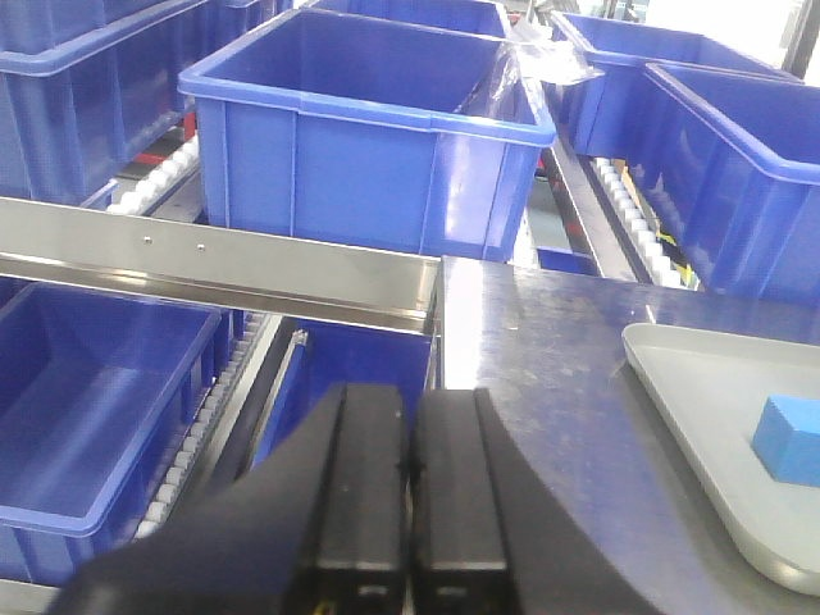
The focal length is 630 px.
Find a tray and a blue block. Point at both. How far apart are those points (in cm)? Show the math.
Tray: at (679, 386), depth ~ 44.4 cm
Blue block: at (788, 440), depth ~ 34.7 cm
Gap in the image plane ~ 2.1 cm
Depth gap = 44.4 - 34.7 = 9.7 cm
Total distance = sqrt(gap in the image plane**2 + depth gap**2) = sqrt(2.1**2 + 9.7**2) = 9.9 cm
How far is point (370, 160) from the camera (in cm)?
61.1
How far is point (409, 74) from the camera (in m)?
1.037
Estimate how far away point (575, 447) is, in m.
0.378
